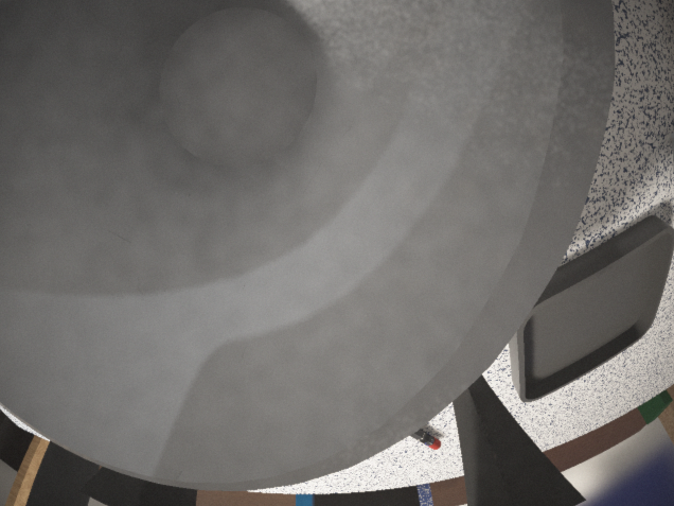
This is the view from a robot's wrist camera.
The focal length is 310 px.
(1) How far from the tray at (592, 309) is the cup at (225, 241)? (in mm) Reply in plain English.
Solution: Best guess: 208 millimeters.
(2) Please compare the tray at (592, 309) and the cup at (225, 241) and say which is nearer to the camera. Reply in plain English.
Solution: The cup, it seems.
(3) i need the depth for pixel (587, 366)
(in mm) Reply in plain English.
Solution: It's 168 millimeters away.
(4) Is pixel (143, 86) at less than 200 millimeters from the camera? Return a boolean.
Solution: true
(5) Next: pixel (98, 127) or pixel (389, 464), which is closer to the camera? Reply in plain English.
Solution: The nearer one is pixel (98, 127).
